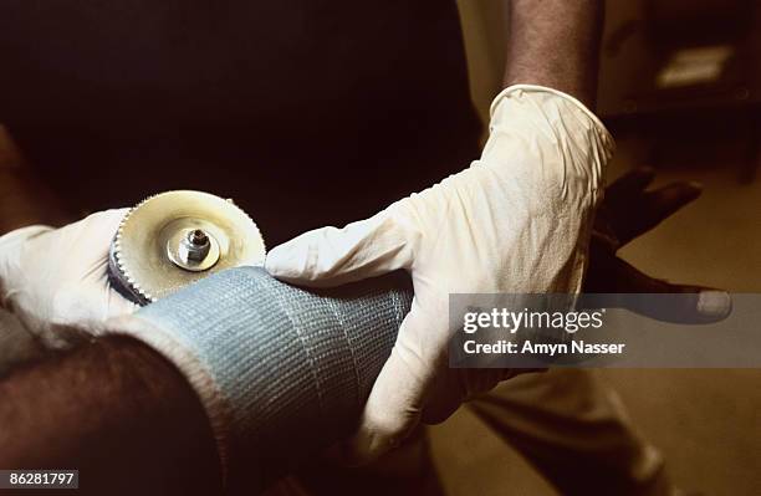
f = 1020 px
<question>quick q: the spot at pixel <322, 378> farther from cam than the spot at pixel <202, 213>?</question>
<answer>no</answer>
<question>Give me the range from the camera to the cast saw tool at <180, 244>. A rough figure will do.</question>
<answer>18 inches</answer>
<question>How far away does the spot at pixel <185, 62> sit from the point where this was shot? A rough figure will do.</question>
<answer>20 inches</answer>
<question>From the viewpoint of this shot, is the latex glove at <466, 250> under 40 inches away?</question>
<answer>yes</answer>
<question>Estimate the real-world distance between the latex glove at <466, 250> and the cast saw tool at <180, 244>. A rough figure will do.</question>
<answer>5 inches</answer>
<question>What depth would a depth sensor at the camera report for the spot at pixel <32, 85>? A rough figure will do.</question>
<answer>20 inches</answer>
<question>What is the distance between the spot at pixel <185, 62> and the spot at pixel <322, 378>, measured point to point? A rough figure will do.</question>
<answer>7 inches</answer>
